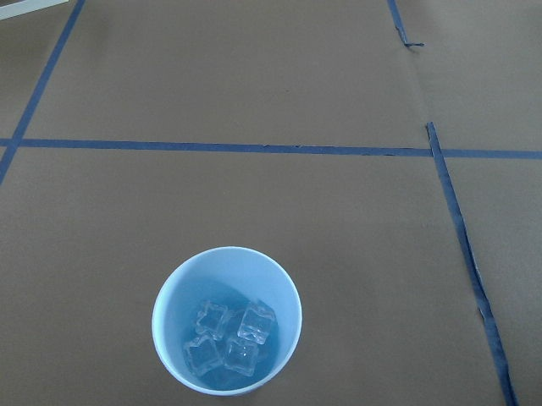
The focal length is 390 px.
Q: Of point [424, 46] and point [195, 318], which lies nearer to the camera?
A: Point [195, 318]
Q: For this image, determine the depth of point [99, 357].
A: About 269 millimeters
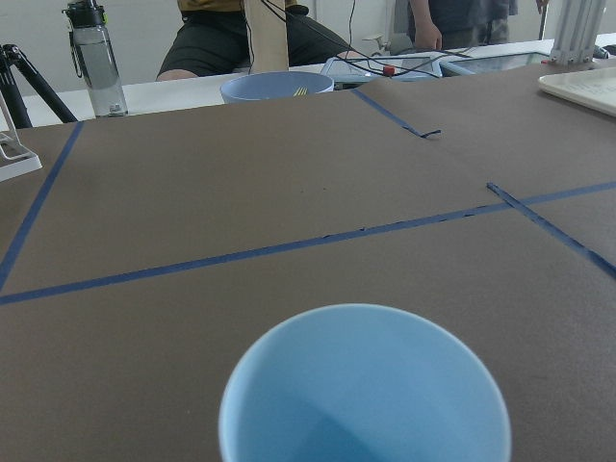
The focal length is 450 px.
Q: Of point [172, 82] and point [295, 389], which lies nearer to the camera?
A: Point [295, 389]
Q: For this image, determine the depth of point [571, 147].
A: About 470 millimeters
